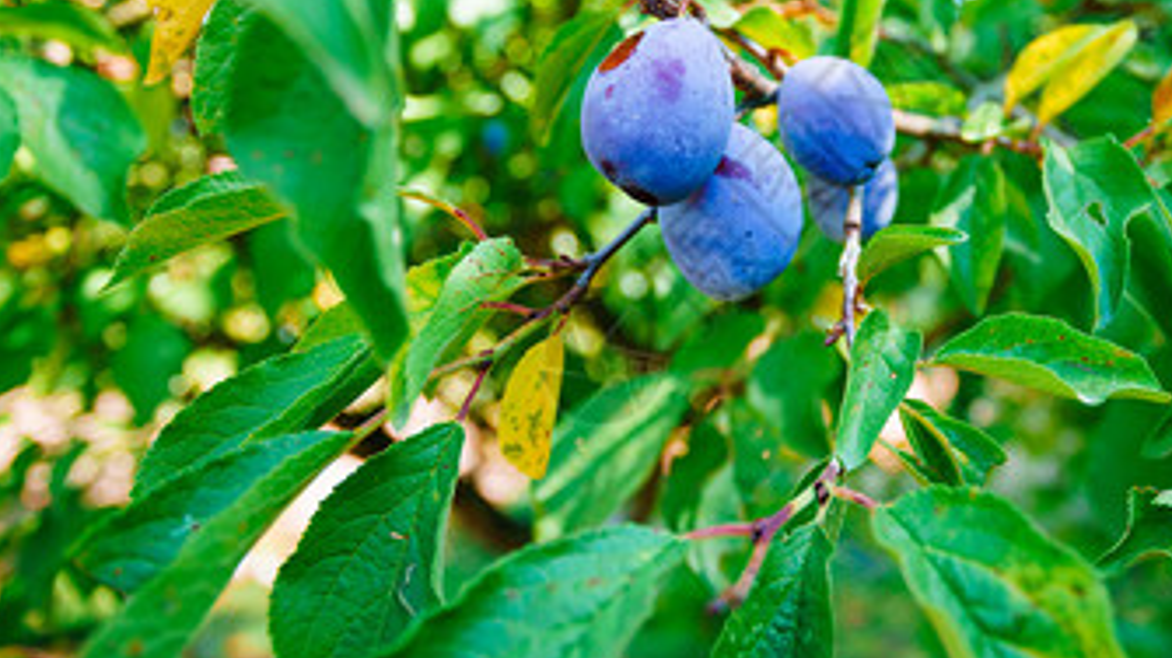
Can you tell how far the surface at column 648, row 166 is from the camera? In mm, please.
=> 280 mm
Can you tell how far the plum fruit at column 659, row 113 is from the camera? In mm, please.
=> 276 mm
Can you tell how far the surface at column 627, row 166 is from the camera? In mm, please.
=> 280 mm
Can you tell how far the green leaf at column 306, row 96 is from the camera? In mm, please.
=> 215 mm
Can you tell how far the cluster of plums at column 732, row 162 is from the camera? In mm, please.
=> 304 mm
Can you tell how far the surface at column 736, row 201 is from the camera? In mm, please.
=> 300 mm
